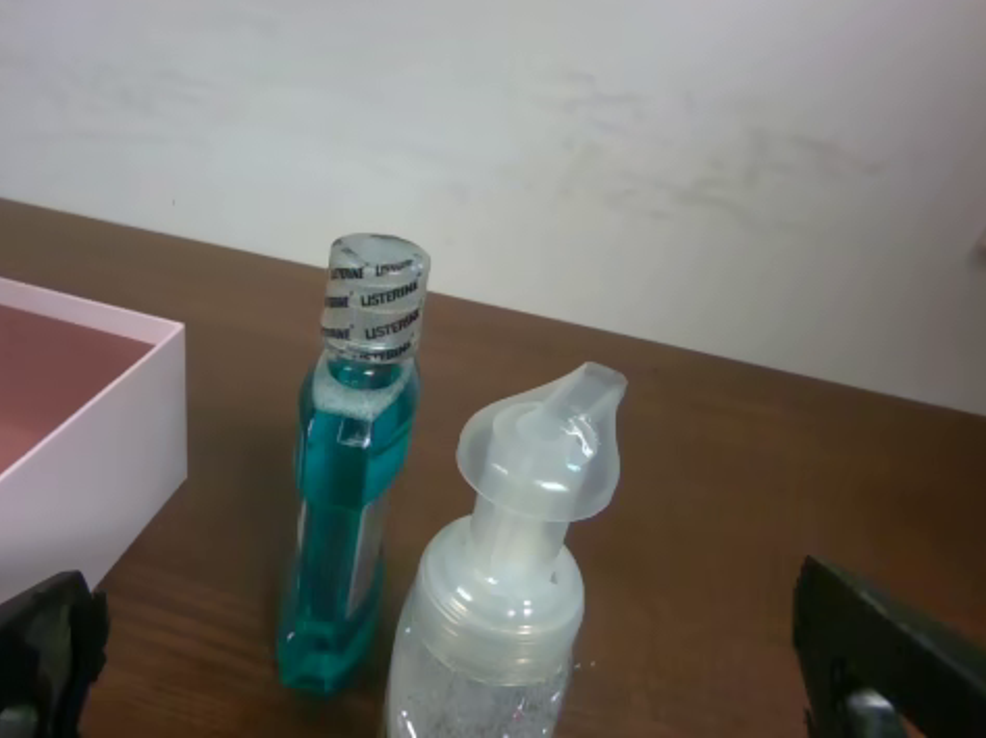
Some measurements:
<question>Let's figure out how wide the teal mouthwash bottle is. In cm, please.</question>
<answer>About 3.2 cm</answer>
<question>How far does the box lie from the point of view of this shot? In cm, please.</question>
<answer>About 21.3 cm</answer>
<question>Camera distance of the teal mouthwash bottle? In cm, please.</question>
<answer>About 21.0 cm</answer>
